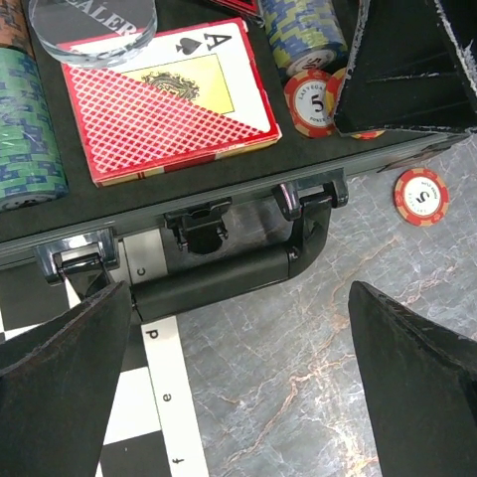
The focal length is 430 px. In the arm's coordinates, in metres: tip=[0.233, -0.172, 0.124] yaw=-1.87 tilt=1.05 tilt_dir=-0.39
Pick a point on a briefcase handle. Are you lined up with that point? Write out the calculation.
Briefcase handle: at (215, 278)
Where the gripper would land, going straight down: (214, 299)
Gap right in the picture ≈ 0.001 m
Gap up in the picture ≈ 0.012 m
Picture right, in the arm's axes = (cos(yaw), sin(yaw)) = (cos(-1.87), sin(-1.87)) = (-0.295, -0.956)
Picture up, in the arm's axes = (-sin(yaw), cos(yaw)) = (0.956, -0.295)
Move = gap right × picture right + gap up × picture up = 0.001 × (-0.295, -0.956) + 0.012 × (0.956, -0.295) = (0.011, -0.004) m
Target = tip + move = (0.233, -0.172) + (0.011, -0.004) = (0.244, -0.176) m
Distance to move = √(0.011² + (-0.004)²) = 0.012 m
Lined up (within 0.02 m)? 0.012 < 0.02, so yes
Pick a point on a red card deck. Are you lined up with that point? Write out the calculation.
Red card deck: at (175, 109)
Where the gripper would land, going straight down: (214, 299)
Gap right in the picture ≈ -0.023 m
Gap up in the picture ≈ 0.087 m
Picture right, in the arm's axes = (cos(yaw), sin(yaw)) = (cos(-1.87), sin(-1.87)) = (-0.295, -0.956)
Picture up, in the arm's axes = (-sin(yaw), cos(yaw)) = (0.956, -0.295)
Move = gap right × picture right + gap up × picture up = -0.023 × (-0.295, -0.956) + 0.087 × (0.956, -0.295) = (0.090, -0.004) m
Target = tip + move = (0.233, -0.172) + (0.090, -0.004) = (0.323, -0.176) m
Distance to move = √(0.090² + (-0.004)²) = 0.090 m
Lined up (within 0.02 m)? 0.090 ≥ 0.02, so no
